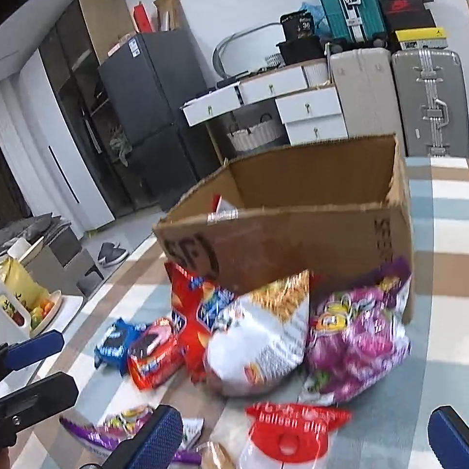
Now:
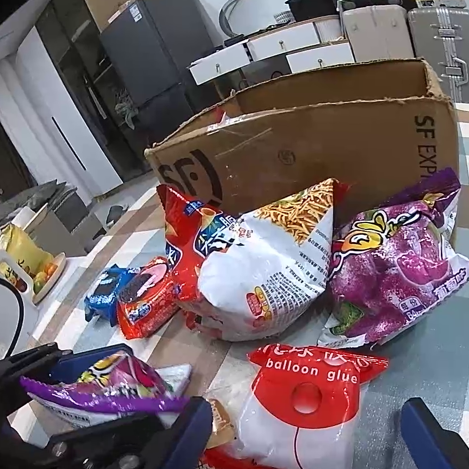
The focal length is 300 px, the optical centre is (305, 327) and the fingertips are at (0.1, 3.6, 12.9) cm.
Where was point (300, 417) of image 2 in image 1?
[284, 457]
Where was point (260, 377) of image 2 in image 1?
[254, 427]
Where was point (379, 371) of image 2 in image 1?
[344, 422]
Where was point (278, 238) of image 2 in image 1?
[267, 319]
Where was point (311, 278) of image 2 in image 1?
[292, 351]
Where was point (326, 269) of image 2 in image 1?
[303, 344]
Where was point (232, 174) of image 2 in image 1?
[227, 255]
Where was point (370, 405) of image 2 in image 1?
[338, 447]
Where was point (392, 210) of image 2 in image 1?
[355, 295]
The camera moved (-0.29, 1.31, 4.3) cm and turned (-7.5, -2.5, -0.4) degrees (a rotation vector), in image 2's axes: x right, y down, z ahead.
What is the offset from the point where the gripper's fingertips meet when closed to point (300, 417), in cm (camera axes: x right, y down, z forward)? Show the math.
Same point in image 1: (284, 457)
Lens distortion: small
Corrected for the turn = (284, 457) rotated by (7.5, 2.5, 0.4) degrees = (297, 412)
Disparity in y = 412 - 417 = -5 px, too small to triangulate
Depth by eye ≈ 10.8 cm
Right of the camera ≈ -0.2 cm
Down from the camera ≈ 3.4 cm
Offset = (right, down, depth) - fingertips = (-0.2, 3.4, 10.8) - (0.1, 3.6, 12.9) = (-0.3, -0.2, -2.1) cm
If I closed now, would that point be between the fingertips? yes
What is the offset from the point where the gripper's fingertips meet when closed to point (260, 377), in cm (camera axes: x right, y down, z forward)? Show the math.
Same point in image 1: (254, 427)
Lens distortion: small
Corrected for the turn = (254, 427) rotated by (7.5, 2.5, 0.4) degrees = (268, 384)
Disparity in x = 268 - 260 = 8 px, too small to triangulate
Depth by eye ≈ 11.8 cm
Right of the camera = (x - centre x) × depth / focal length = (260 - 305) × 11.8 / 300 = -1.8 cm
Down from the camera = (y - centre y) × depth / focal length = (377 - 327) × 11.8 / 300 = 2.0 cm
Offset = (right, down, depth) - fingertips = (-1.8, 2.0, 11.8) - (0.1, 3.6, 12.9) = (-1.9, -1.6, -1.1) cm
If I closed now, would that point be between the fingertips? no
